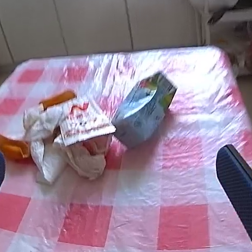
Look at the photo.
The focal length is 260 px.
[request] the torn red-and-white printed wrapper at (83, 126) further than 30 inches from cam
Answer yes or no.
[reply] No
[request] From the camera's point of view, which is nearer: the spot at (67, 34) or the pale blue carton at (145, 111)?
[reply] The pale blue carton at (145, 111) sits closer.
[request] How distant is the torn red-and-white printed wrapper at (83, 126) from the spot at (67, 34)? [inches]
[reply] Around 44.4 inches, point to point.
